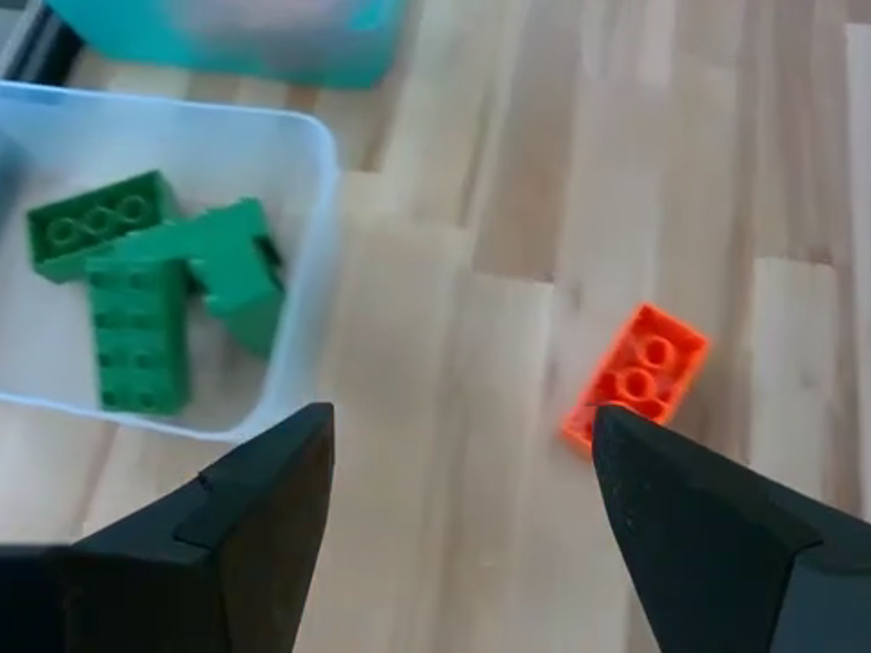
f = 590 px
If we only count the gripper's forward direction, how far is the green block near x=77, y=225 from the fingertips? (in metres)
0.166 m
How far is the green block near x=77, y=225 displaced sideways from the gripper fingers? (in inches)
6.5 in to the left
